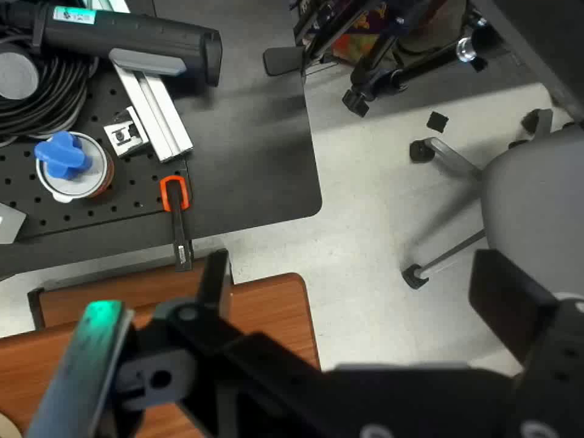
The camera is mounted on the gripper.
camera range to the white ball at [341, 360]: Not in frame.
the gap we see pale floor at [358, 225] / point [266, 390] distance: 1276 mm.
can position in the image: [92, 174]
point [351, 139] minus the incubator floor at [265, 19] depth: No incubator floor in view.
point [118, 365] depth (from camera): 94 mm.
